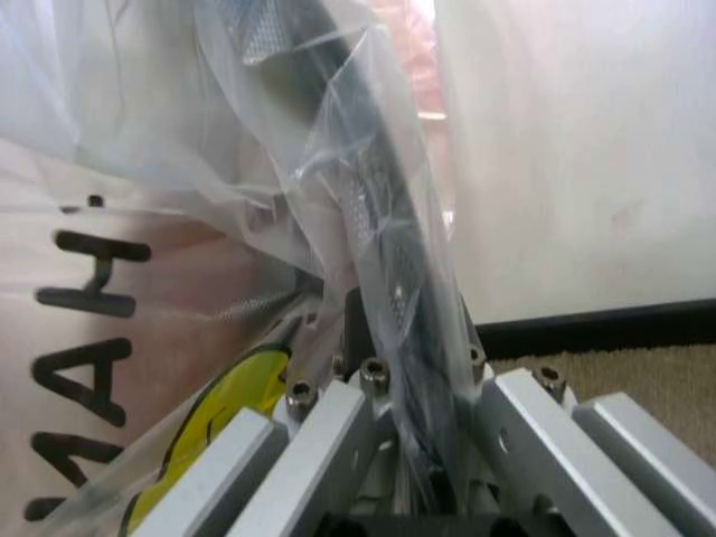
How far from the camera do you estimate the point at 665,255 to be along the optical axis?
411 mm

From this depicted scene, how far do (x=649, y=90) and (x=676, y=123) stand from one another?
4.0cm

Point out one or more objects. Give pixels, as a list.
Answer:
- bag [370,212]

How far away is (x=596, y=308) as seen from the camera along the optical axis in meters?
0.456

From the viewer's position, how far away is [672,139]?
35.6cm

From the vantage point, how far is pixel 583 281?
442mm

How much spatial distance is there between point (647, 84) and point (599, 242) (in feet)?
0.432

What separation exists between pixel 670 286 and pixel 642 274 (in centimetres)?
3.6

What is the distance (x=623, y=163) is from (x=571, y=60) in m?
0.105

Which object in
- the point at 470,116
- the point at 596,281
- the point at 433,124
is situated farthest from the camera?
the point at 596,281

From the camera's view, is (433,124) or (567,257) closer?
(433,124)

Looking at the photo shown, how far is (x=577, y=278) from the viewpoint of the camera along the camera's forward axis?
1.447ft

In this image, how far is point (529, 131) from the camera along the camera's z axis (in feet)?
1.232

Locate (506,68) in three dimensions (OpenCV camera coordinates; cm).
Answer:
(14.9, -14.9, 35.4)

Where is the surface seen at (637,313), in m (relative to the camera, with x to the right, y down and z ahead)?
(0.350, 0.039, 0.445)

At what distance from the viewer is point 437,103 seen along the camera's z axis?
12.51 inches

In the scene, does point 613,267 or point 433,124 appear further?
point 613,267

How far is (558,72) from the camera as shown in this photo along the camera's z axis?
1.140ft
